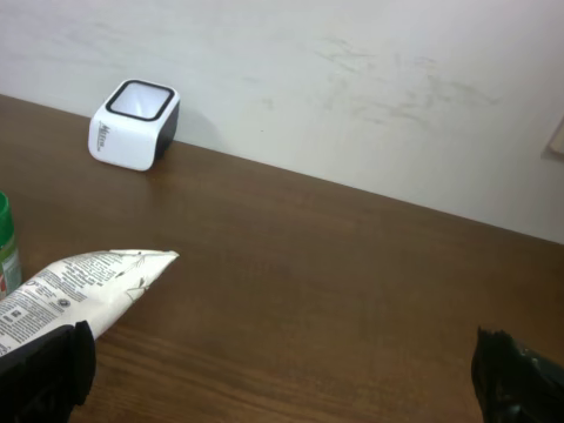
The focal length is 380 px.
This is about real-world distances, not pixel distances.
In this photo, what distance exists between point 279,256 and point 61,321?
9.06 inches

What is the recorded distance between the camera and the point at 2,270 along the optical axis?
251 mm

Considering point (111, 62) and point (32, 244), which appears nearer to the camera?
point (32, 244)

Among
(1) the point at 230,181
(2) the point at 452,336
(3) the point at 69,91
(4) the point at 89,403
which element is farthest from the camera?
(3) the point at 69,91

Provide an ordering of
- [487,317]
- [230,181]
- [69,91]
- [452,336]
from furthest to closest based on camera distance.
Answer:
1. [69,91]
2. [230,181]
3. [487,317]
4. [452,336]

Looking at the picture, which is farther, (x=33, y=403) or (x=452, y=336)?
(x=452, y=336)

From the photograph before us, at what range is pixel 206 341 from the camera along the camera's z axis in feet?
0.987

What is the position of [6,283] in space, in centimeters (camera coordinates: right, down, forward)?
(-19.2, 5.0, 25.9)

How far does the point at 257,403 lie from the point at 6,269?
19.7cm

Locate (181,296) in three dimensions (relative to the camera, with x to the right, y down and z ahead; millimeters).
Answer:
(-89, 75, 336)

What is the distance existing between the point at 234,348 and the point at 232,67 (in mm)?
425

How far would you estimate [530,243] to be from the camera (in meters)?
0.623

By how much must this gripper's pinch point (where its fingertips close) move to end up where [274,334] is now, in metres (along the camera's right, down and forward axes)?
(-0.004, 0.070, 0.229)

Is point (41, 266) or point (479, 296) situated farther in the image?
point (479, 296)

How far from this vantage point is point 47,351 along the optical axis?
7.8 centimetres

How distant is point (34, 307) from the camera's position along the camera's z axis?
23.8cm

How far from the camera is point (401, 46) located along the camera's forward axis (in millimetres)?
533

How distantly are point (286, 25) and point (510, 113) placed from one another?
350mm

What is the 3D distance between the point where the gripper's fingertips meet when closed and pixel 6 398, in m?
0.055

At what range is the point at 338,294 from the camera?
39.3cm

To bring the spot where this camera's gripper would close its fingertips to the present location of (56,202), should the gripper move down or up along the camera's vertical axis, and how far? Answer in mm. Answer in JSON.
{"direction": "up", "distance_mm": 44}

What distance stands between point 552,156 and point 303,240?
1.375 ft

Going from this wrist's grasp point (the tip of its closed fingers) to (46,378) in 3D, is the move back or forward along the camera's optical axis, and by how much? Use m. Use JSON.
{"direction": "back", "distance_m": 0.017}

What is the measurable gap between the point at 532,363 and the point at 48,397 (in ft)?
0.327

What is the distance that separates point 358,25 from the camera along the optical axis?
1.724 ft

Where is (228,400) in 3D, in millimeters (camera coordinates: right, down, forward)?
(-37, 131, 263)

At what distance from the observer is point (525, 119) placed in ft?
1.838
